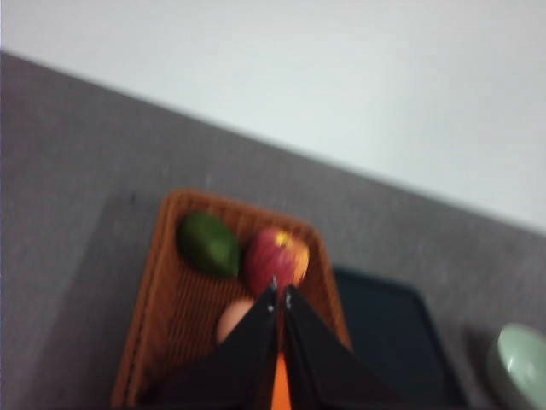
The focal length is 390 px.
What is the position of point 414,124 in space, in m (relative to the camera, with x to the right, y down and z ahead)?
(0.257, -0.158, 0.768)

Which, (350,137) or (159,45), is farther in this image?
(350,137)

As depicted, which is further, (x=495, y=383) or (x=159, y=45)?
(x=159, y=45)

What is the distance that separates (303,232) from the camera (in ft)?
1.57

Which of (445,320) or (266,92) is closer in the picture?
(445,320)

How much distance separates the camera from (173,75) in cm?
66.7

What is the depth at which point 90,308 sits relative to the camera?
359 mm

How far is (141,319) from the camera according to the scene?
1.000 feet

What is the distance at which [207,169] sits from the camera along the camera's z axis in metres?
0.60

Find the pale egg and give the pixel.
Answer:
(232, 320)

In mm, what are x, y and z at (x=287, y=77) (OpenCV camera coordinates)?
(7, -225, 687)

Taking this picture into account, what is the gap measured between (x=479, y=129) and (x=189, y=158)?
57.6 cm

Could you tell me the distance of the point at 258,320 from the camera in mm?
100

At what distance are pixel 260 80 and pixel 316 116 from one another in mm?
128

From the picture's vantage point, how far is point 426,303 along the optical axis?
1.883 ft

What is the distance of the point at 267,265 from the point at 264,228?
75mm

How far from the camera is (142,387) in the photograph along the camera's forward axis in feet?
0.93

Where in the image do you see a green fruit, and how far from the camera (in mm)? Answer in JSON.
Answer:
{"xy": [209, 243], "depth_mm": 401}

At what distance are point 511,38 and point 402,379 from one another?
0.60m

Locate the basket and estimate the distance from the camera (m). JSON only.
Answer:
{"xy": [161, 290], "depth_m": 0.347}
